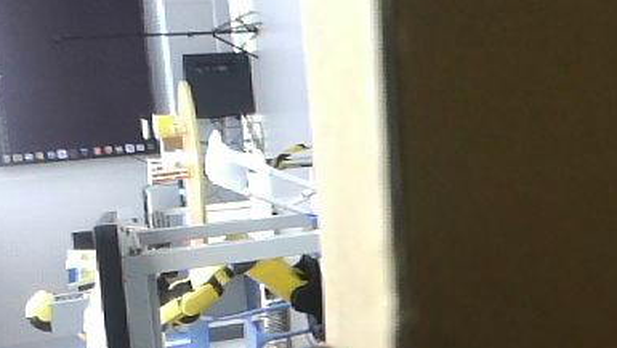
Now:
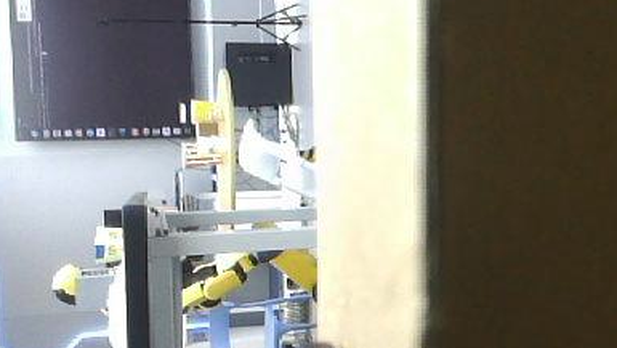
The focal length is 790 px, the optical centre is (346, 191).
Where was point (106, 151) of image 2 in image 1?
[69, 173]
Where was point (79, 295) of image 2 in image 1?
[54, 321]
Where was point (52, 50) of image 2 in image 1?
[5, 72]
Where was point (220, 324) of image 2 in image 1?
[200, 340]
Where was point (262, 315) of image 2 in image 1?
[241, 327]
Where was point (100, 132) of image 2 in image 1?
[61, 153]
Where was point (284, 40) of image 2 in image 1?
[242, 49]
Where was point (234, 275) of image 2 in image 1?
[211, 288]
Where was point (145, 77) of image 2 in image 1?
[103, 94]
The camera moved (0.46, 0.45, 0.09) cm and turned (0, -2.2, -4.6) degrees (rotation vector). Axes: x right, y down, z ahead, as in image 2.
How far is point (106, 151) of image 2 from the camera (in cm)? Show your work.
Same point in image 1: (69, 173)
Lens distortion: small
With the camera's turn undone = (69, 173) rotated by (0, 2.2, 4.6) degrees = (105, 153)
Shift in y = 153 - 151 = 2 px, too small to triangulate
Depth ~ 445.5 cm
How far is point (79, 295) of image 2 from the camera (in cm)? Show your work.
Same point in image 1: (54, 321)
Lens distortion: small
With the camera's turn undone = (54, 321) rotated by (0, 2.2, 4.6) degrees = (79, 297)
Shift in y = 297 - 295 = 2 px, too small to triangulate
Depth ~ 291.7 cm
